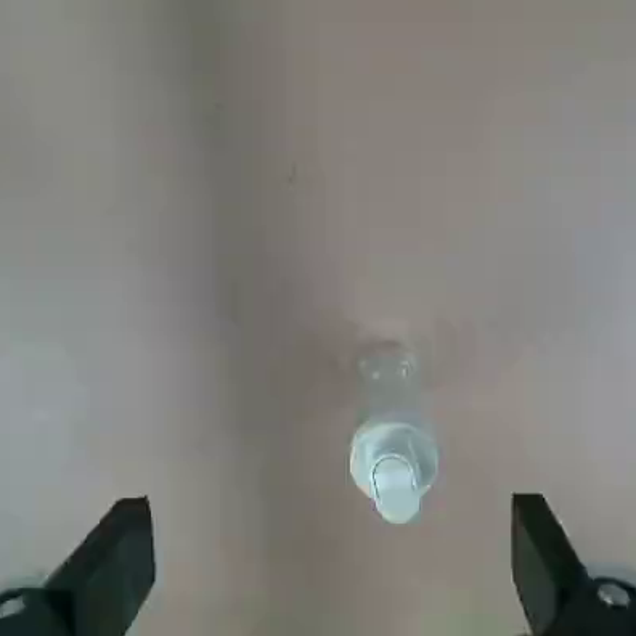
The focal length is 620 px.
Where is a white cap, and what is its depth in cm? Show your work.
Location: (395, 492)
Opposite edges: (393, 456), (399, 523)
Size in the image = sqrt((399 - 393)^2 + (523 - 456)^2) = 67 px
Real size ≈ 4.3 cm
Depth = focal length * real size / size in the image = 620 * 4.3 / 67 = 39.8 cm
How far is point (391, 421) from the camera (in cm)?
43.0
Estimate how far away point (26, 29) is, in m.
0.596
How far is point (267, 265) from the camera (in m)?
0.629
